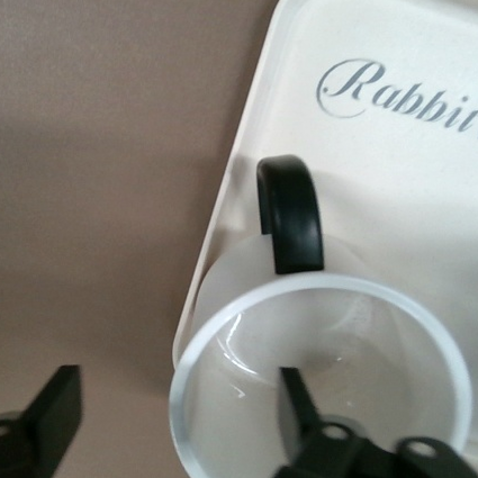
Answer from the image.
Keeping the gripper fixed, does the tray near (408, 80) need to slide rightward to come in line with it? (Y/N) N
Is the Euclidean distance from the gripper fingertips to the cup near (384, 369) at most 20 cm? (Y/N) Y
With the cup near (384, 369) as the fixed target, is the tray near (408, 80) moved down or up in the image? Down
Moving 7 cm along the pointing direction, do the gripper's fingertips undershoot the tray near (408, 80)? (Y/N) N
